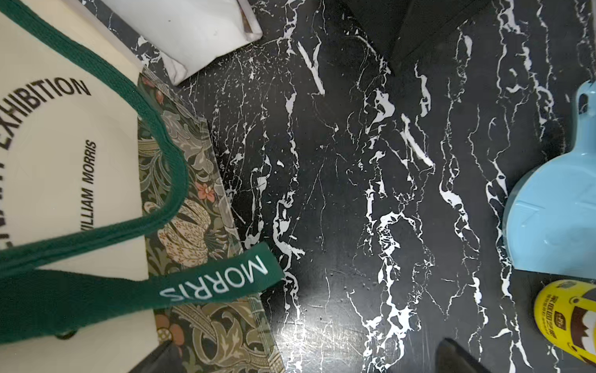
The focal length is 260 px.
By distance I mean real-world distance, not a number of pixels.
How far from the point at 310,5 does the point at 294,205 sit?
26.5 centimetres

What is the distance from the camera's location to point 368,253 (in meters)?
0.330

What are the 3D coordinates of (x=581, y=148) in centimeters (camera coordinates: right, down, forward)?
(31.7, -4.0, 28.2)

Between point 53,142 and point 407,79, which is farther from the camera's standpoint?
point 407,79

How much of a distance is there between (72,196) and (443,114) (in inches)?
14.75

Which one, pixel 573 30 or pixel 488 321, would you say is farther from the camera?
pixel 573 30

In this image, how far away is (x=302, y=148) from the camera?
361 millimetres

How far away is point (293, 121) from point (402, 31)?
6.34 inches

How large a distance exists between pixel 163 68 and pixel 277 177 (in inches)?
9.17

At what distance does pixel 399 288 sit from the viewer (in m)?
0.318

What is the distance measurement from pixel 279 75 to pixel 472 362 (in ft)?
1.209

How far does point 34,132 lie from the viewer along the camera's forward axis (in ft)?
0.459

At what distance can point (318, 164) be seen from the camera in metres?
0.355

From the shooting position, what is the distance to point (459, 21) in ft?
1.133

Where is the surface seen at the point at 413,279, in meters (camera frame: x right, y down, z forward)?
(0.145, 0.109, 0.317)

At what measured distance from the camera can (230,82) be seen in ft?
1.278

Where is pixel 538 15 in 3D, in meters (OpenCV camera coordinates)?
(0.310, -0.204, 0.337)

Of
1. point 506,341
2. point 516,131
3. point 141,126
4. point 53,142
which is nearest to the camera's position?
point 53,142

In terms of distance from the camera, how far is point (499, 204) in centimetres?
31.4

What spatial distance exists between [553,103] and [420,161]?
6.88 inches

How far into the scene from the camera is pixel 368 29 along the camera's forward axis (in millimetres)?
352

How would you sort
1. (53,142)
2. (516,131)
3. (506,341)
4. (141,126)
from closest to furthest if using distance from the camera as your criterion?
(53,142) → (141,126) → (506,341) → (516,131)
